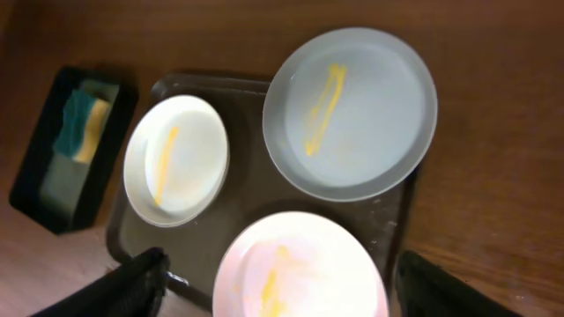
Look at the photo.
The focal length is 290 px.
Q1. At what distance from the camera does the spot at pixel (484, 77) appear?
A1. 30 centimeters

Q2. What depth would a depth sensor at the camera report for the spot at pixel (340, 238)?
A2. 30 centimeters

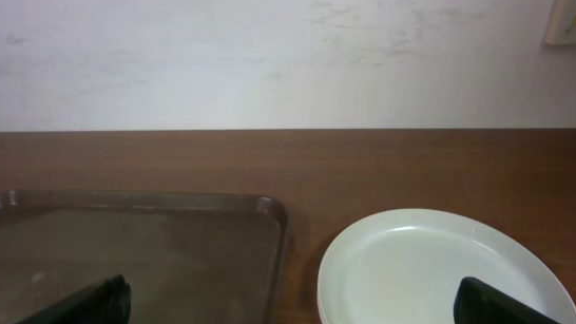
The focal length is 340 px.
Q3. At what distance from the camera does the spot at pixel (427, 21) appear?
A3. 53 centimeters

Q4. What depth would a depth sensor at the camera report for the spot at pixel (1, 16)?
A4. 58 centimeters

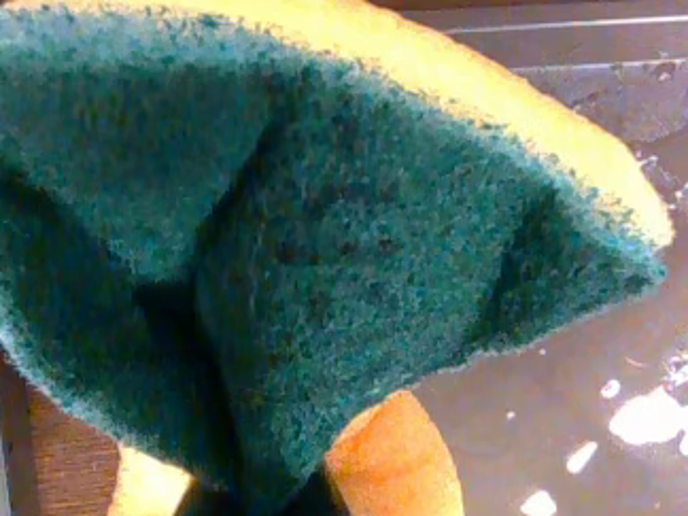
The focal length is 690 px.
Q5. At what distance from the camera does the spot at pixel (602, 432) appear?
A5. 22 centimeters

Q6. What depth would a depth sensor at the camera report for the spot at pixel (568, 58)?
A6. 17 centimeters

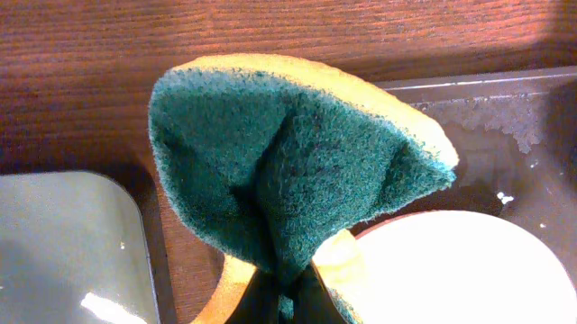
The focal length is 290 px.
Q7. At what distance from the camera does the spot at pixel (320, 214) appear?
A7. 8 centimeters

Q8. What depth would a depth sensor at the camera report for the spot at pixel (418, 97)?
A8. 18 centimeters

